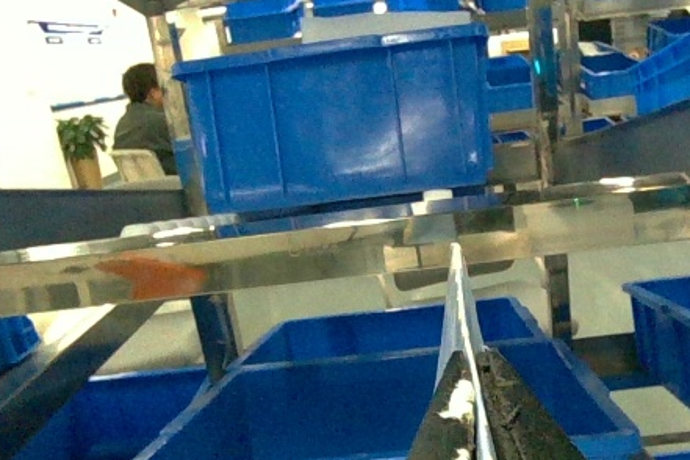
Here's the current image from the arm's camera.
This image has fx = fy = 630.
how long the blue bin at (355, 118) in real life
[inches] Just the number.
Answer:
12.7
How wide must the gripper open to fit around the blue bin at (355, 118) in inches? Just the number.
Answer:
6.7
